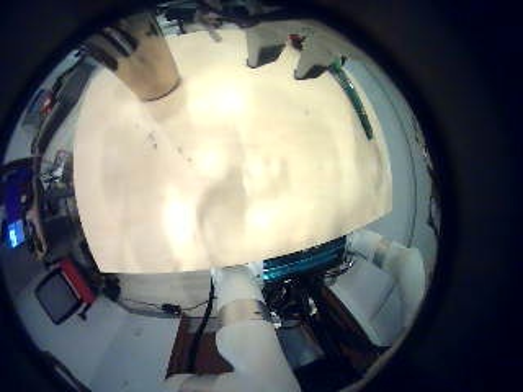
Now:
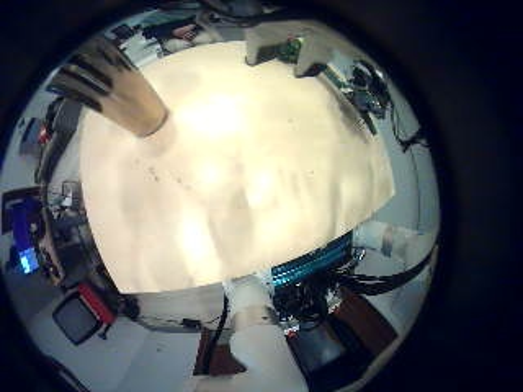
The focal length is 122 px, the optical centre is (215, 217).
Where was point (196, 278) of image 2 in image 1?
[184, 262]
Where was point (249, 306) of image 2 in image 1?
[239, 298]
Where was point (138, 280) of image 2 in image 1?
[121, 258]
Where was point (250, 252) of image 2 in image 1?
[245, 240]
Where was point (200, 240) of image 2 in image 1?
[193, 221]
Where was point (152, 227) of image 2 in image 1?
[143, 200]
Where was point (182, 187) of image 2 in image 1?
[181, 157]
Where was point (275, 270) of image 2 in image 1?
[266, 263]
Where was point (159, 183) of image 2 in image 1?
[157, 151]
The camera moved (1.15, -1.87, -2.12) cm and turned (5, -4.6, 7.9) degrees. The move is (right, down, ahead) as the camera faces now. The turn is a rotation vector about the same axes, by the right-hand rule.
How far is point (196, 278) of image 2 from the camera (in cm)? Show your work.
In image 1: (184, 262)
Lens distortion: small
Without the rotation = (184, 262) rotated by (-5, 4.6, -7.9) degrees = (201, 277)
Shift in x = 201 - 196 = 5 px, too small to triangulate
Depth ≈ 27.7 cm
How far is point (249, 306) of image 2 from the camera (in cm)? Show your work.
In image 1: (239, 298)
Lens distortion: too large to triangulate
Depth ≈ 20.1 cm
